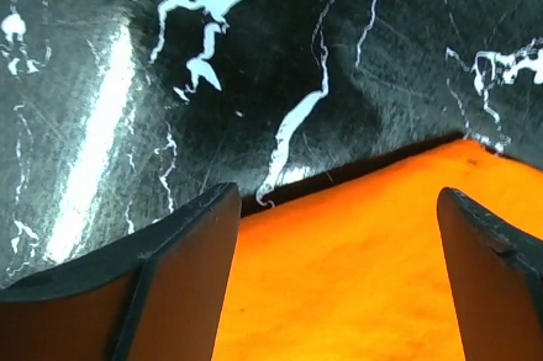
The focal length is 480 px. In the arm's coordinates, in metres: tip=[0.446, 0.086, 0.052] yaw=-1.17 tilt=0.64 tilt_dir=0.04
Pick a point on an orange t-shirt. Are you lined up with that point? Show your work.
Orange t-shirt: at (368, 307)
Where the gripper would land if lowered straight down: (314, 163)
Error right in the picture ~ 0.024 m
Error up in the picture ~ -0.068 m
Picture right, in the arm's axes = (cos(yaw), sin(yaw)) = (cos(-1.17), sin(-1.17)) = (0.390, -0.921)
Picture up, in the arm's axes = (-sin(yaw), cos(yaw)) = (0.921, 0.390)
Move = error right * picture right + error up * picture up = 0.024 * (0.390, -0.921) + (-0.068) * (0.921, 0.390) = (-0.053, -0.049) m
Target = tip + move = (0.446, 0.086) + (-0.053, -0.049) = (0.393, 0.037) m
Length of the move = sqrt((-0.053)**2 + (-0.049)**2) = 0.072 m
Lined up (within 0.02 m)? 0.072 >= 0.02, so no
